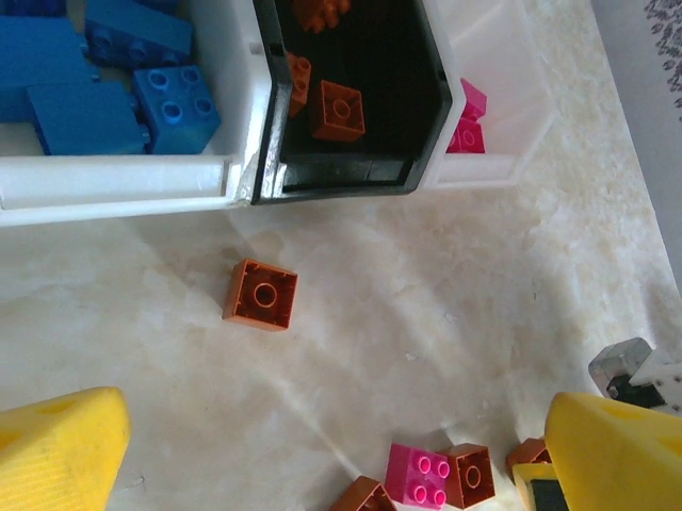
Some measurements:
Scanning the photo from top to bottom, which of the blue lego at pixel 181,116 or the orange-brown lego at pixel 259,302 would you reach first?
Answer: The blue lego.
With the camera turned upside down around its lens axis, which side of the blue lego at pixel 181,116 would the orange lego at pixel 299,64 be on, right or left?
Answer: Left.
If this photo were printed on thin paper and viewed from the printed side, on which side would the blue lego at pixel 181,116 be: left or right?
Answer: Left.
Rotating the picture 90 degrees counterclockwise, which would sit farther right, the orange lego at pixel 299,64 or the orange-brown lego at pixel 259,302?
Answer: The orange-brown lego.
